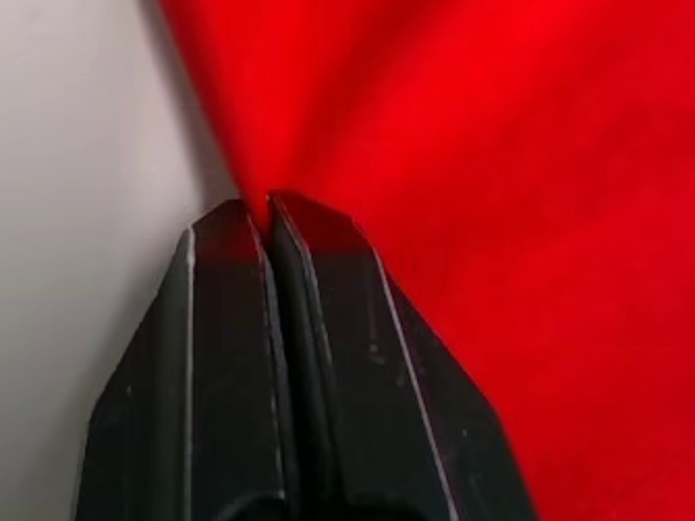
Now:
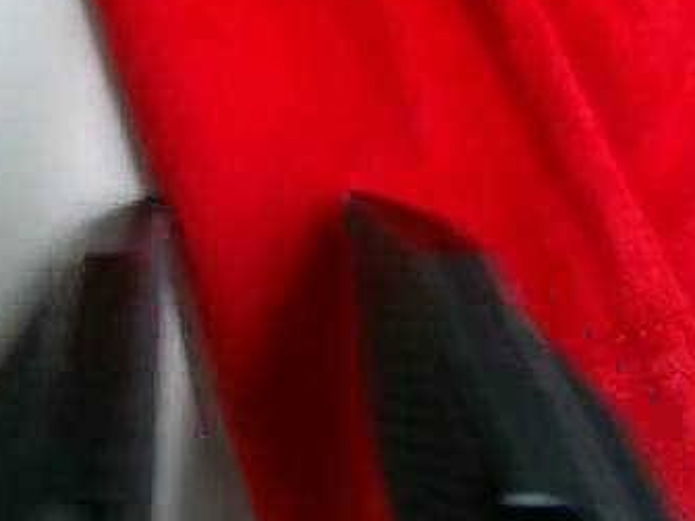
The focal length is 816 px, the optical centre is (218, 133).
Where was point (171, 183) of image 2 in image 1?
moved
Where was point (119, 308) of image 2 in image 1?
on the gripper
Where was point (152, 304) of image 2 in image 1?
on the gripper
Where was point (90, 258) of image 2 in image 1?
on the gripper
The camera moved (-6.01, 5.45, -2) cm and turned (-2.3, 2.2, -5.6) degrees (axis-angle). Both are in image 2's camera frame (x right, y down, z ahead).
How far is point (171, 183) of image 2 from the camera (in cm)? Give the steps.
In image 1: it moved, so can't triangulate
Depth ≈ 9.8 cm
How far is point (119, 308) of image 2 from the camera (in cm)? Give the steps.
In image 1: it moves with the camera, so can't triangulate
Depth ≈ 7.5 cm
